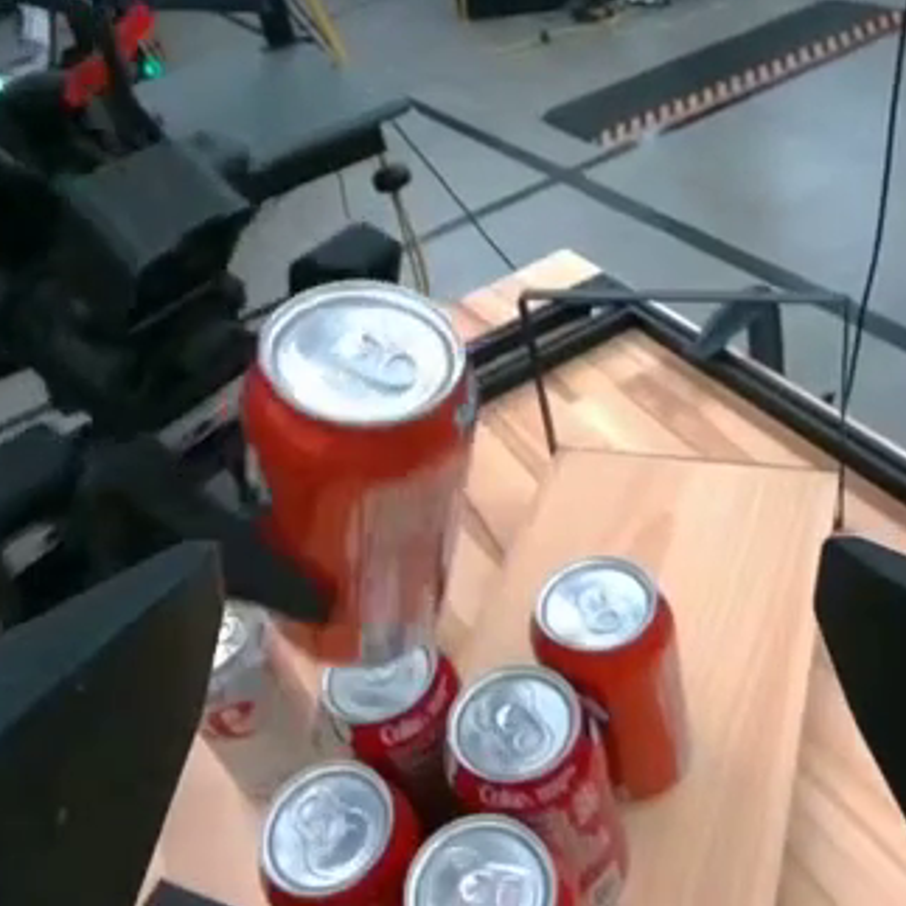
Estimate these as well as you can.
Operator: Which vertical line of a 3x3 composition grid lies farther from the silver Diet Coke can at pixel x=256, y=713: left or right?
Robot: right
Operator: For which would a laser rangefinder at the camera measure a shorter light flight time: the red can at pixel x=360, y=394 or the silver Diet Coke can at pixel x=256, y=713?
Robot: the red can
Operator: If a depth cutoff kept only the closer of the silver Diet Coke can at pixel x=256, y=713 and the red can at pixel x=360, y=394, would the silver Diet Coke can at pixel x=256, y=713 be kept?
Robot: no
